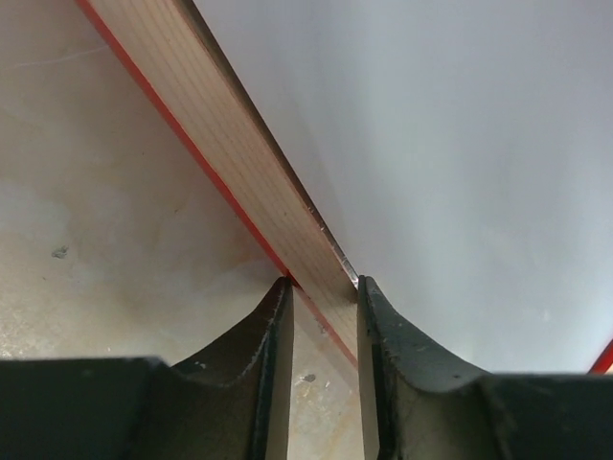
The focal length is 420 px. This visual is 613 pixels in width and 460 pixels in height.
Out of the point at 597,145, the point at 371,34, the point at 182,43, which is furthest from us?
the point at 597,145

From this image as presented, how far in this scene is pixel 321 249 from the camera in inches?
5.85

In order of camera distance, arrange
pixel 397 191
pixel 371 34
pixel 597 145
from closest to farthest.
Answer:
pixel 371 34, pixel 397 191, pixel 597 145

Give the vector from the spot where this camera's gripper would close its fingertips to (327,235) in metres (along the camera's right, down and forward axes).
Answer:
(0.001, -0.017, 0.009)

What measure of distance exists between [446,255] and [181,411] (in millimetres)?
173

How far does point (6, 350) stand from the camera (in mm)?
116

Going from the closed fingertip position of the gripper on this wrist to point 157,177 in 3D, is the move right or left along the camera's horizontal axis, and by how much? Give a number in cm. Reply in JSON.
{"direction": "left", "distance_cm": 5.0}

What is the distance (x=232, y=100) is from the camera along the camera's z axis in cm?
11.9

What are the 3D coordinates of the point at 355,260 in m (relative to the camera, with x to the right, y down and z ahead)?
(0.020, 0.012, 0.168)

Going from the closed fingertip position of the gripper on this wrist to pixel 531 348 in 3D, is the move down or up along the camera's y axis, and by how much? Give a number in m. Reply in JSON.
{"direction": "down", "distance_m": 0.060}

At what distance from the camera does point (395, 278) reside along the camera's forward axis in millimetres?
183

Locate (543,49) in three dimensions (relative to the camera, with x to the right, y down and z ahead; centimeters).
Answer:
(11.1, -8.4, 18.6)

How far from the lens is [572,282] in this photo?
270 mm

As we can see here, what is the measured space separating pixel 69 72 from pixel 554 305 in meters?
0.289

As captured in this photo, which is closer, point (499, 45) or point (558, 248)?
point (499, 45)

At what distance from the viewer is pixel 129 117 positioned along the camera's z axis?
0.113m

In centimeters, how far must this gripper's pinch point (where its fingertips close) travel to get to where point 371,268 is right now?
3.2

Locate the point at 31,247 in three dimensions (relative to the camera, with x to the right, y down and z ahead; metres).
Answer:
(-0.072, 0.005, 0.111)

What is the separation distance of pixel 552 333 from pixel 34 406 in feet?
1.032

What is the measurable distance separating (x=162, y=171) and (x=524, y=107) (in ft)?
0.549

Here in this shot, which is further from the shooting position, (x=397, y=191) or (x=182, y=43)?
(x=397, y=191)

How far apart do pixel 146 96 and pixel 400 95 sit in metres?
0.090

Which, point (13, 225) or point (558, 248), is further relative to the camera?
point (558, 248)

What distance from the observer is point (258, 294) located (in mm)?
151

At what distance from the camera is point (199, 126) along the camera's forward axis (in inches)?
4.62

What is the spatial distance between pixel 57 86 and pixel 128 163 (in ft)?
0.080

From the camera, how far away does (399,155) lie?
16.3cm
